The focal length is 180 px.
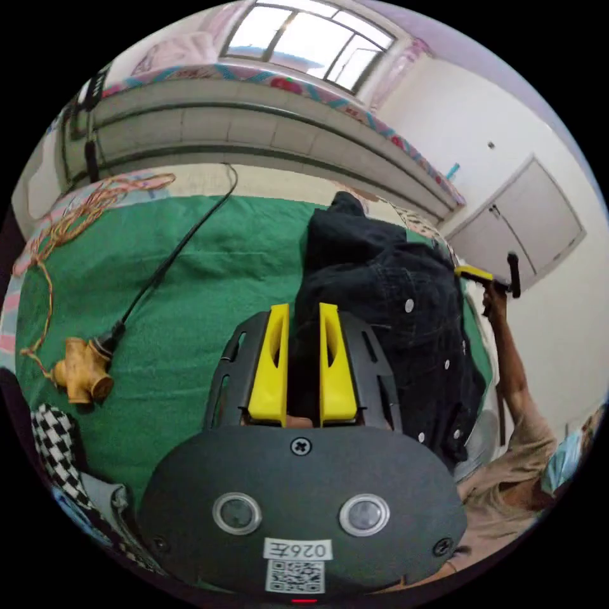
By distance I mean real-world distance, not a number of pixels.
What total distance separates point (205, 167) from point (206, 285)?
38.3 cm

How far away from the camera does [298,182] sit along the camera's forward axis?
0.44 metres

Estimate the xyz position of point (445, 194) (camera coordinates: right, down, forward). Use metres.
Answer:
(1.466, -1.234, 1.318)

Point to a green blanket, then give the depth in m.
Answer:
(190,279), 0.212 m

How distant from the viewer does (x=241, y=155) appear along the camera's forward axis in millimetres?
642

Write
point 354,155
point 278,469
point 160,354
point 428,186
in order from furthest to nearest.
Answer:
point 428,186, point 354,155, point 160,354, point 278,469

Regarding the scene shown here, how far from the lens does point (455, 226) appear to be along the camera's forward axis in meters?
1.65

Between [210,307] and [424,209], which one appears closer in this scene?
[210,307]

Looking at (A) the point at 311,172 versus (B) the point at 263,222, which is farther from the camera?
(A) the point at 311,172

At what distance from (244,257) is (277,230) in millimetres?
84

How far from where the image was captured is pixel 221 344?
19.4 centimetres

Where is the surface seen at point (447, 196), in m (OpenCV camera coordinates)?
(1.533, -1.246, 1.348)

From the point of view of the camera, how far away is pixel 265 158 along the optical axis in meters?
0.71

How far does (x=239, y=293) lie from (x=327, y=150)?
1027 mm

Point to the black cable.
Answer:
(171, 260)

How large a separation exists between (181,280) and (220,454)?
0.775ft

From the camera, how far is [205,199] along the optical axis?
26.2cm

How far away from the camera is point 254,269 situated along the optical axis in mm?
262

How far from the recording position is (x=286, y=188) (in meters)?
0.40
